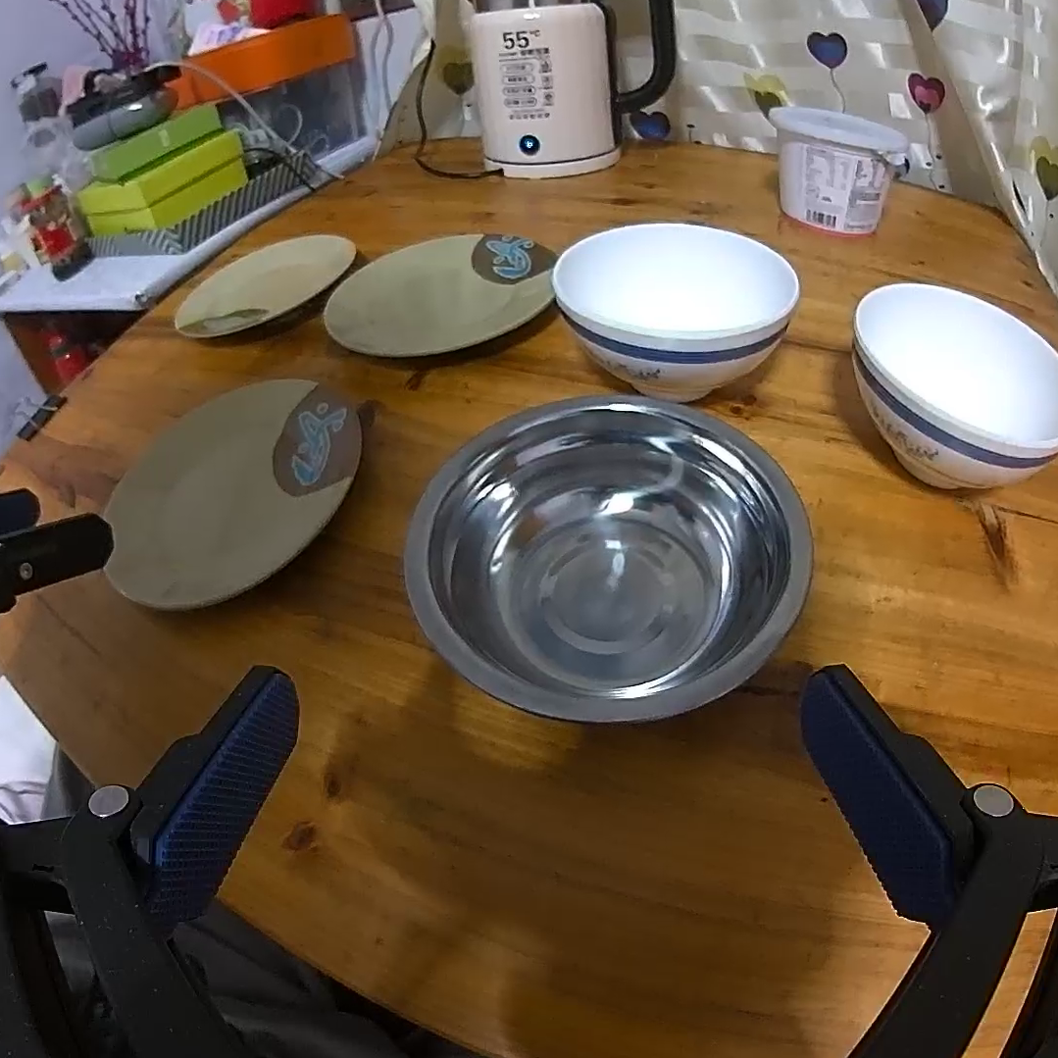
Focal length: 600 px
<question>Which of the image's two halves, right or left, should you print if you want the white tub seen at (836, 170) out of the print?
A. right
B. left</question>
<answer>B</answer>
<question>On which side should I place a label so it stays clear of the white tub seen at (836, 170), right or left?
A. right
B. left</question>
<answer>B</answer>
